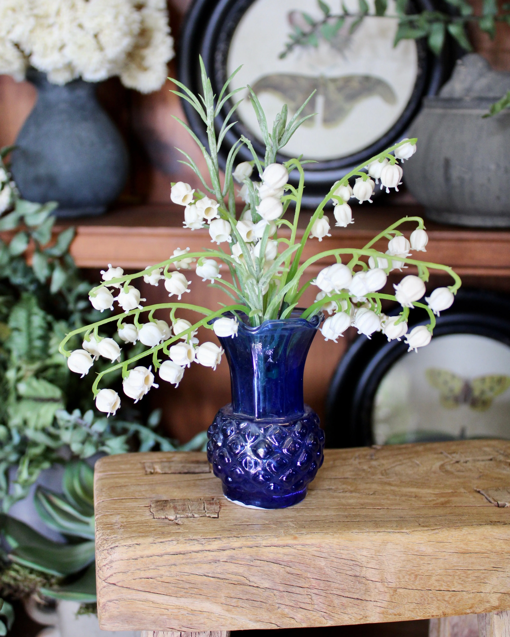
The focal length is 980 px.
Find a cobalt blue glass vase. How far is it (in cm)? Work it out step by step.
Location: (266, 417)
Endpoints: (261, 507), (274, 320)
Span in pixels = √((274 − 261)² + (507 − 320)²) = 187 px
True span ≈ 14.7 cm
Depth = focal length × true span ÷ span in pixels = 980 × 14.7 ÷ 187 = 77.0 cm
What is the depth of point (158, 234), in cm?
95.4
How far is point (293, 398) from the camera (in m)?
0.785
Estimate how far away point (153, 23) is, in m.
1.001
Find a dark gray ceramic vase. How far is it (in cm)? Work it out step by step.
Location: (69, 150)
Endpoints: (43, 74), (85, 214)
Span in pixels = √((85 − 43)² + (214 − 74)²) = 146 px
True span ≈ 14.6 cm
Depth = focal length × true span ÷ span in pixels = 980 × 14.6 ÷ 146 = 98.0 cm
